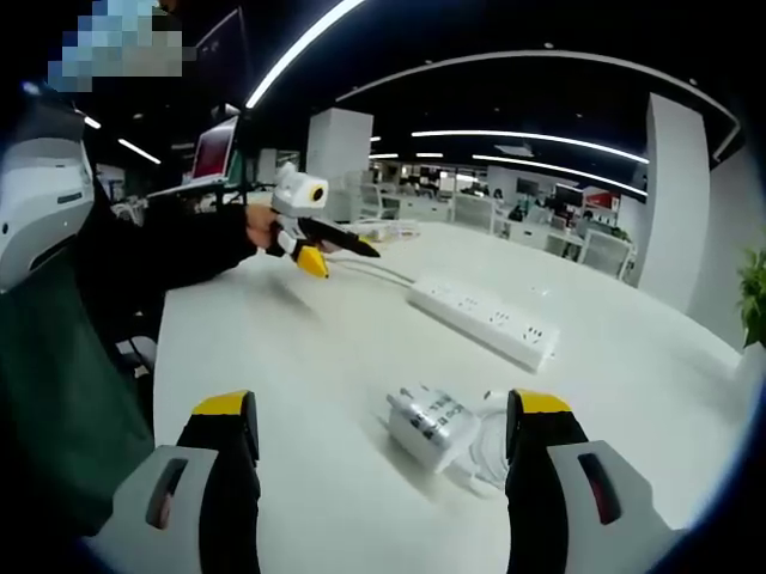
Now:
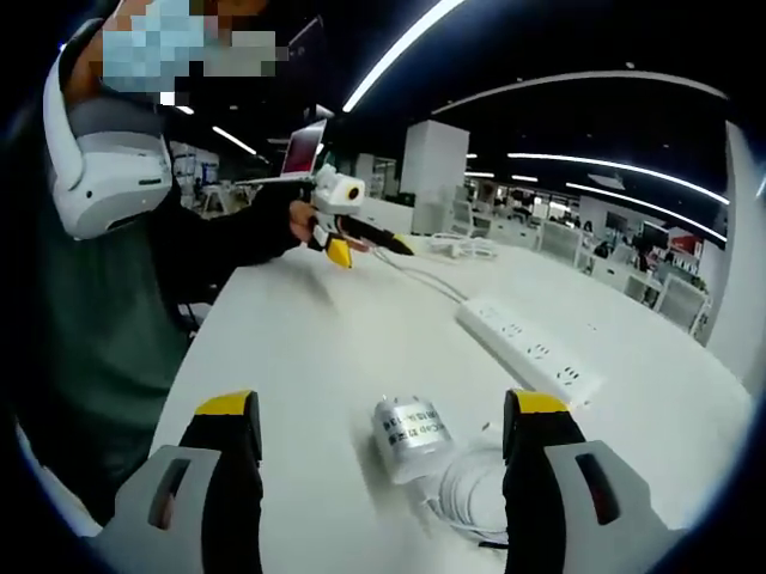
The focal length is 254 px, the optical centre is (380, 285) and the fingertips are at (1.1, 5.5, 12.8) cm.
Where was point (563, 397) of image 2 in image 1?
[532, 355]
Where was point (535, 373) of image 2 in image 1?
[501, 338]
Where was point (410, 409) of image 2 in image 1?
[427, 400]
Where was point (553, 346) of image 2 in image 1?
[511, 311]
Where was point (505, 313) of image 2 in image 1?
[456, 289]
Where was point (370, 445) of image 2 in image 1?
[391, 444]
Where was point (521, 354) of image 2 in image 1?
[484, 324]
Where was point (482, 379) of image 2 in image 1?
[457, 354]
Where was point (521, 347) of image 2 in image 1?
[482, 317]
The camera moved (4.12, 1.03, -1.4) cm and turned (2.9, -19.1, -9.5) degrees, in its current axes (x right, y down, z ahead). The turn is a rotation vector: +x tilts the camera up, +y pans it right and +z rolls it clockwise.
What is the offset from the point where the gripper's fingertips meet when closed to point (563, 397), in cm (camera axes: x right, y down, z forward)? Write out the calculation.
In image 1: (532, 355)
Lens distortion: too large to triangulate
Estimated depth ≈ 16.5 cm
Right of the camera ≈ 16.3 cm
Down from the camera ≈ 10.0 cm
From the fingertips = (right, down, depth) - fingertips = (16.3, 10.0, 16.5) - (1.1, 5.5, 12.8) = (15.2, 4.5, 3.7) cm
Would closing now pinch that exact spot? no
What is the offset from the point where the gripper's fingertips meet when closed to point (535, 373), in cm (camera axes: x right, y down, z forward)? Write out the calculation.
In image 1: (501, 338)
Lens distortion: too large to triangulate
Estimated depth ≈ 20.0 cm
Right of the camera ≈ 15.0 cm
Down from the camera ≈ 8.5 cm
From the fingertips = (right, down, depth) - fingertips = (15.0, 8.5, 20.0) - (1.1, 5.5, 12.8) = (13.9, 3.0, 7.2) cm
Would closing now pinch that exact spot? no
